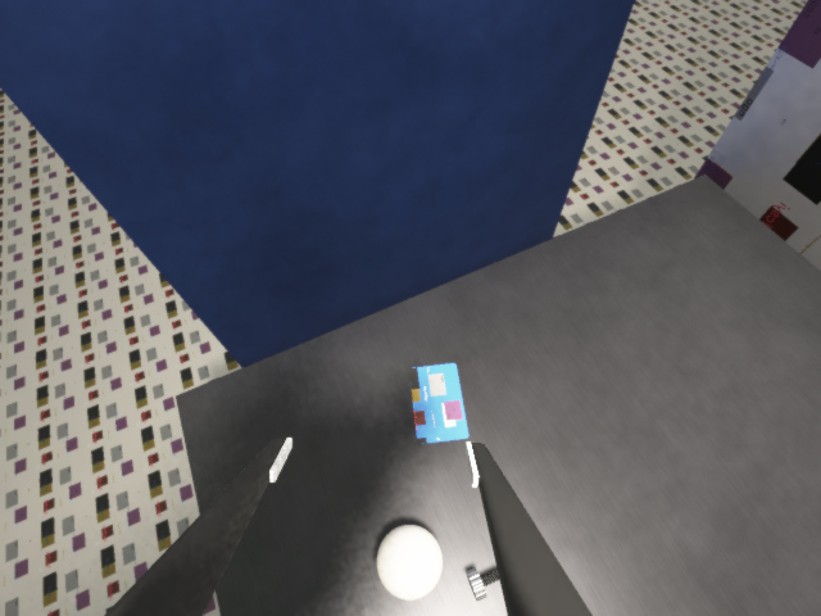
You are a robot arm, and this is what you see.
Operator: gripper pushed 60 cm where it points... still short of the card near (438, 403)? Yes or no?
Robot: no
Operator: What distance along the pointing axis separates the jaws from the ball near (409, 562) in centimetres? A rough figure will do.
Robot: 16
Operator: how far to the surface at (291, 567) from gripper tips in each direction
I need it in centimetres. A rough figure will do.
Robot: left: 10, then down: 24, then forward: 21
